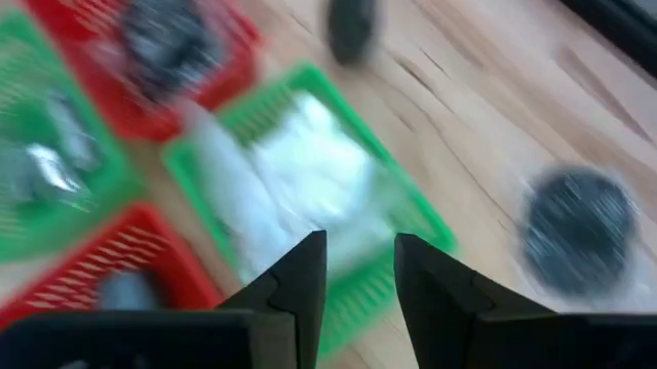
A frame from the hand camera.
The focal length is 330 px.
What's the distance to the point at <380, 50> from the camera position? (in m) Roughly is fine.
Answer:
0.29 m
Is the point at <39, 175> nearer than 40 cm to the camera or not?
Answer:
yes
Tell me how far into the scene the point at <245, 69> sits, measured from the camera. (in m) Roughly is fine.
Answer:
0.24 m
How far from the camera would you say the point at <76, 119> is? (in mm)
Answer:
266 mm
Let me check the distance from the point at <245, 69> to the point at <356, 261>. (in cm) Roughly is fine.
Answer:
15 cm
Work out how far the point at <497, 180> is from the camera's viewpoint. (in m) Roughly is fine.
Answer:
0.26 m
